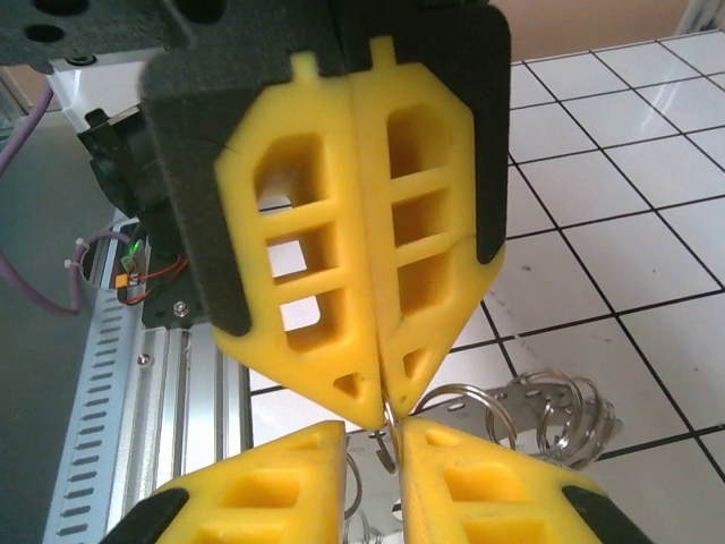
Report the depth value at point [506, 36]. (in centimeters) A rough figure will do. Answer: 7 cm or so.
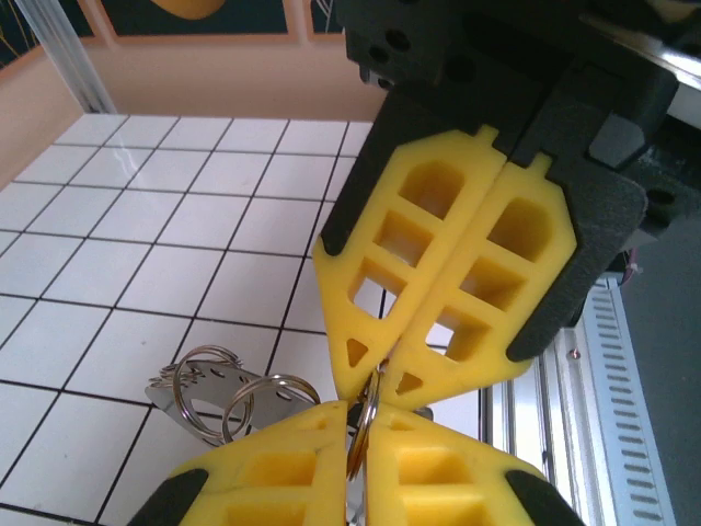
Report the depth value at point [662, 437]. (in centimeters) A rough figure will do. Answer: 35 cm or so.
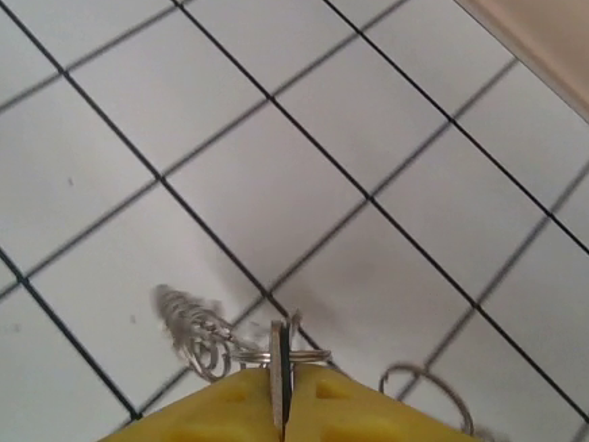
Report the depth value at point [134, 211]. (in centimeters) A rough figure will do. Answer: 32 cm or so.
